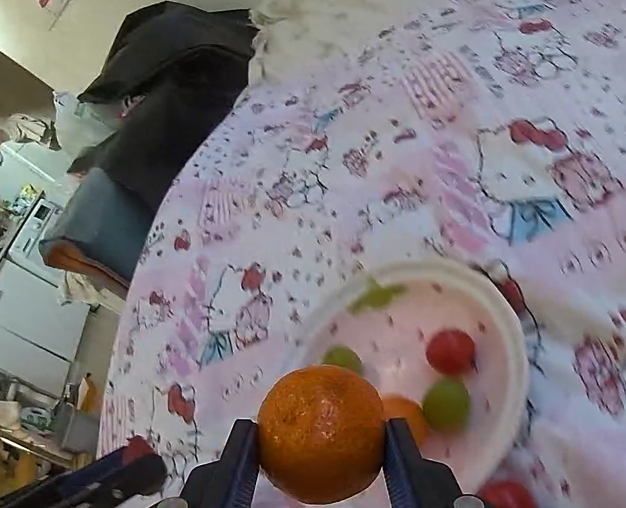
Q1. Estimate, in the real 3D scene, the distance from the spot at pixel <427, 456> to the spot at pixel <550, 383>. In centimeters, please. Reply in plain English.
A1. Straight-line distance, the spot at pixel <427, 456> to the spot at pixel <550, 383>: 9.3 centimeters.

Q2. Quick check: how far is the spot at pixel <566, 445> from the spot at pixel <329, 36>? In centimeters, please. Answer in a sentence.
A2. Going straight from the spot at pixel <566, 445> to the spot at pixel <329, 36> covers 96.0 centimeters.

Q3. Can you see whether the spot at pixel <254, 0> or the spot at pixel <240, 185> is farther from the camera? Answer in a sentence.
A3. Of the spot at pixel <254, 0> and the spot at pixel <240, 185>, the camera is farther from the spot at pixel <254, 0>.

